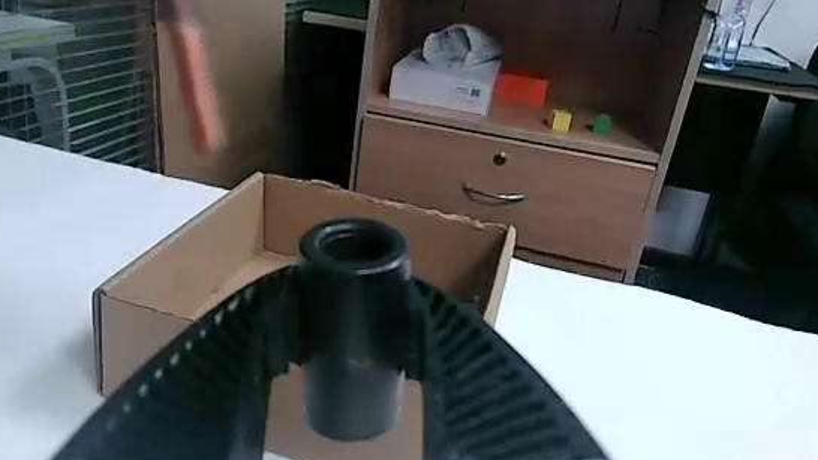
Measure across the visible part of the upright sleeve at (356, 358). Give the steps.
True span ≈ 4.1 cm
Opposite edges: (355, 441), (358, 218)
Span in pixels = √((358 - 355)² + (441 - 218)²) = 223 px
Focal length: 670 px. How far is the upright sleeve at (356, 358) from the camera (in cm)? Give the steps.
Depth = focal length · true span / span in pixels = 670 · 4.1 / 223 = 12.3 cm
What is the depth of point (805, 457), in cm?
30.8
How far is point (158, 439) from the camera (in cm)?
8.6
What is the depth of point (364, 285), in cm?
11.2
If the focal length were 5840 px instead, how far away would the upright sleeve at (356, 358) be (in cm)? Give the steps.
Depth = focal length · true span / span in pixels = 5840 · 4.1 / 223 = 107.4 cm
